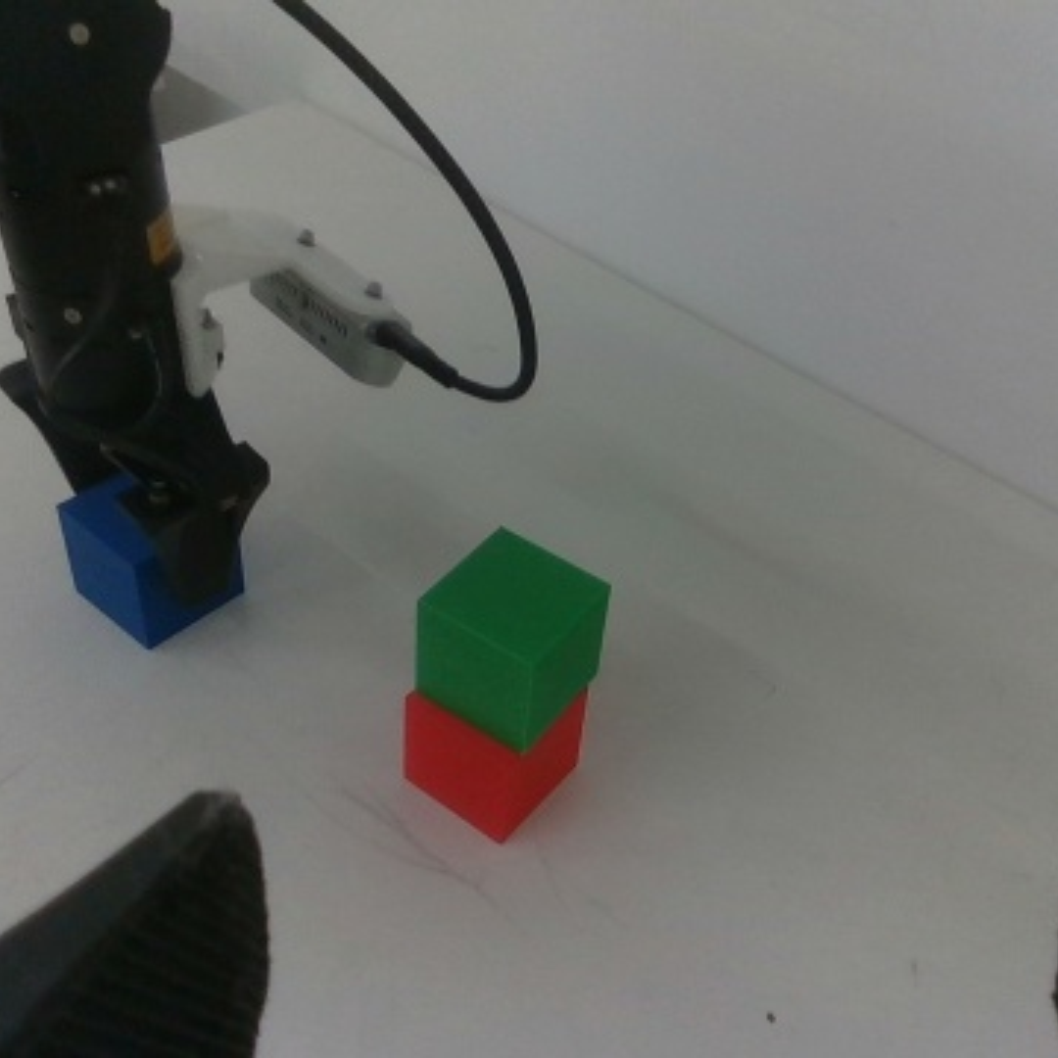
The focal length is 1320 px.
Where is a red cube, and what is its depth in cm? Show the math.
Pixel: (492, 756)
Edges: (403, 767), (574, 765)
Size in the image = √((574 - 403)² + (767 - 765)²) = 171 px
Actual size ≈ 6.6 cm
Distance from the camera = focal length · actual size / size in the image = 1320 · 6.6 / 171 = 50.9 cm
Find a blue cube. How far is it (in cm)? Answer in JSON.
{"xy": [145, 559], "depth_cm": 52.2}
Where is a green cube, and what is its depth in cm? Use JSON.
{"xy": [515, 624], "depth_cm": 44.6}
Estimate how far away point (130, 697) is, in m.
0.536
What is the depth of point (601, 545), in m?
0.635
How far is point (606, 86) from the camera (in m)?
0.742
